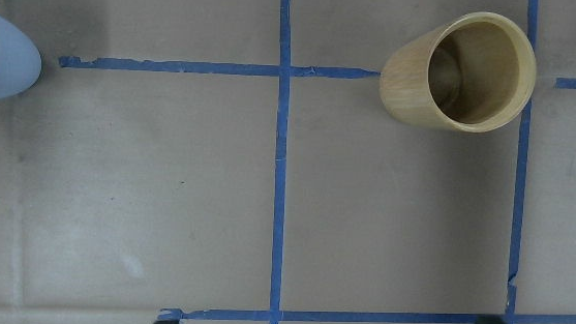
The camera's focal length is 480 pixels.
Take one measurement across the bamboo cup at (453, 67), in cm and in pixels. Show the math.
Actual size ~ 8.3 cm
Edges: (434, 29), (485, 131)
Size in pixels = sqrt((485 - 434)**2 + (131 - 29)**2) = 114 px
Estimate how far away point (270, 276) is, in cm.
47.0
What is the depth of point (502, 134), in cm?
47.1
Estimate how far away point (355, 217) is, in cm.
46.9
